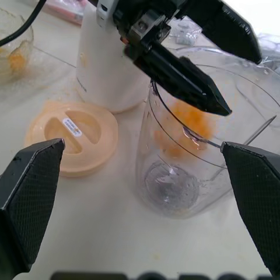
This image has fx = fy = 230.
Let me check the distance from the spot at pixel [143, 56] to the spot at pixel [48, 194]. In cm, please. 10.6
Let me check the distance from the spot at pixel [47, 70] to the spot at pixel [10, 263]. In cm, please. 41.5
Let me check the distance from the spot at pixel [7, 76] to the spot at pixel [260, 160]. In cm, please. 39.5
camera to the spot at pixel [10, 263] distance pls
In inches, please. 2.3
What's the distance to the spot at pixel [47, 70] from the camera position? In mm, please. 415
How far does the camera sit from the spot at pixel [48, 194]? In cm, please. 8.0
